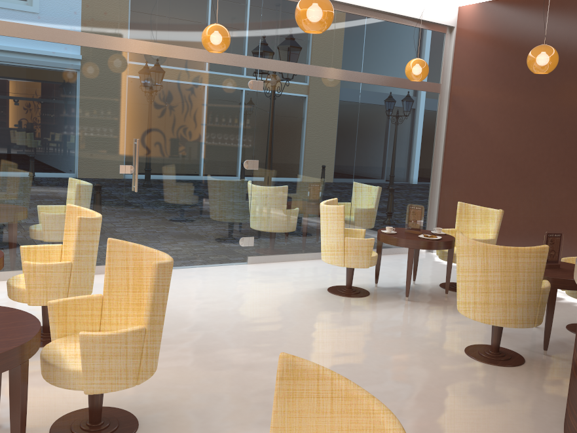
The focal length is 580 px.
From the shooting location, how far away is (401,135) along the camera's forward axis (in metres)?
8.65

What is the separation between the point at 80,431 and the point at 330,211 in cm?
359

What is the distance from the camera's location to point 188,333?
4898 millimetres

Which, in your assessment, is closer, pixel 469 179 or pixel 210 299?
pixel 210 299

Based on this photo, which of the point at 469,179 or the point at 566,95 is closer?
the point at 566,95

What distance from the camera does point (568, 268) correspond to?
5.29m

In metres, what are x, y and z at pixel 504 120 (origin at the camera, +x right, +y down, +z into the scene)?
(3.01, -1.34, 8.08)

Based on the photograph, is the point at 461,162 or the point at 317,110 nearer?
the point at 317,110

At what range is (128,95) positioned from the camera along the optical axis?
646cm

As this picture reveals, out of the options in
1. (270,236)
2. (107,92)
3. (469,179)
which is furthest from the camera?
(469,179)

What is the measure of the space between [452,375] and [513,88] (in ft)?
16.3

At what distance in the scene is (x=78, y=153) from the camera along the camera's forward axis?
629cm

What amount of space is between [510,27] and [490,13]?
0.45 metres

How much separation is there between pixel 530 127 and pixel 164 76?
480 cm

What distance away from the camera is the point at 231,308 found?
566cm

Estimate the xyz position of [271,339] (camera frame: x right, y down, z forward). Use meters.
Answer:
(-0.14, 1.03, 4.89)

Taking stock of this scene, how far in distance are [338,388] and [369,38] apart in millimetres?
7072

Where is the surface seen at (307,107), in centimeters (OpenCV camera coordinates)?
(25, -146, 771)

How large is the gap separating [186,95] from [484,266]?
158 inches

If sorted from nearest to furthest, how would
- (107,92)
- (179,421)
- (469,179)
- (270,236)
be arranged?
(179,421) < (107,92) < (270,236) < (469,179)

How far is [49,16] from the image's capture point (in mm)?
5923

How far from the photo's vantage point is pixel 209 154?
7.09m

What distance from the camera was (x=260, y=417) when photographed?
3.55 metres
